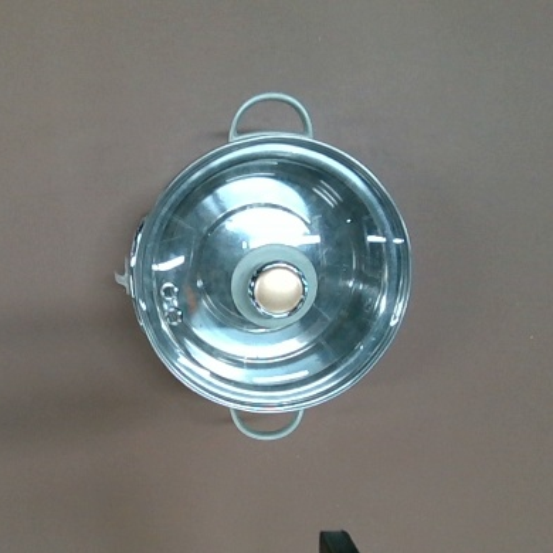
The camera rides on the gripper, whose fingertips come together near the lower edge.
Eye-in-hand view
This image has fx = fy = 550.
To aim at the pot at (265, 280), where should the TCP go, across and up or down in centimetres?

Shift it 6.8 cm to the right and 7.7 cm up.

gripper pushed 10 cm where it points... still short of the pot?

yep

